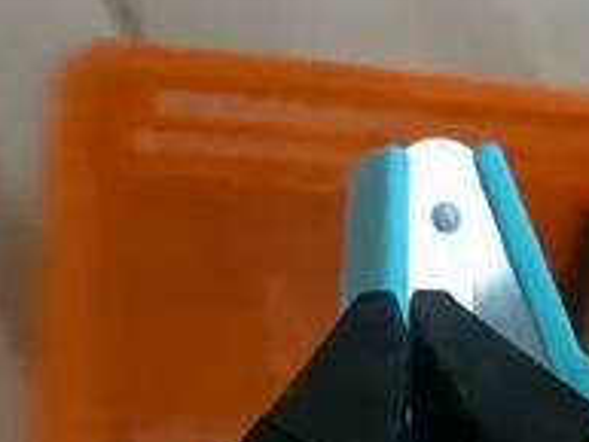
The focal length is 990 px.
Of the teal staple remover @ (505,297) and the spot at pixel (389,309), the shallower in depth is the spot at pixel (389,309).
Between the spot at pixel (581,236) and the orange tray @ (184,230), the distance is 8.8 cm.
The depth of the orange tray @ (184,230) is 20.6 cm.
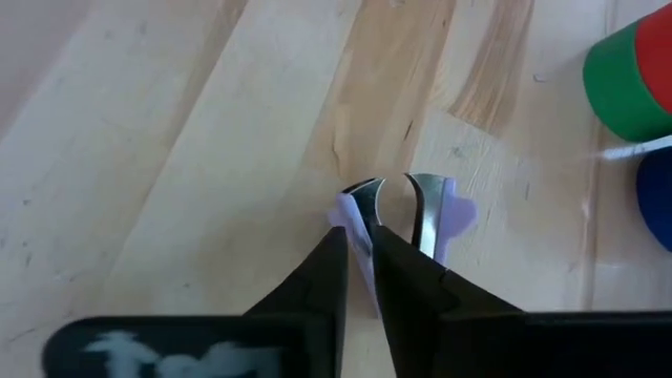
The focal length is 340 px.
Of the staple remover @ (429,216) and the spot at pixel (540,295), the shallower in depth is the staple remover @ (429,216).
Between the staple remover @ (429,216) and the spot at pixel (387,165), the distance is 3.1 cm.
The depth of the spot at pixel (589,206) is 16.6 cm.
